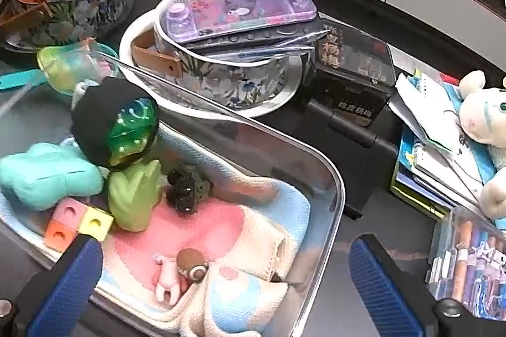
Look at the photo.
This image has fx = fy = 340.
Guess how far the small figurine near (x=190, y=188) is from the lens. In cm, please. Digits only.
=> 26.4
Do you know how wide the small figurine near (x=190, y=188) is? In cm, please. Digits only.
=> 3.5
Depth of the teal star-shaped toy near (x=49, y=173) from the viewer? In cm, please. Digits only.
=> 20.3
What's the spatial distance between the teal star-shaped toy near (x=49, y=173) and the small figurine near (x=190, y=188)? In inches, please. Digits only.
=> 4.3
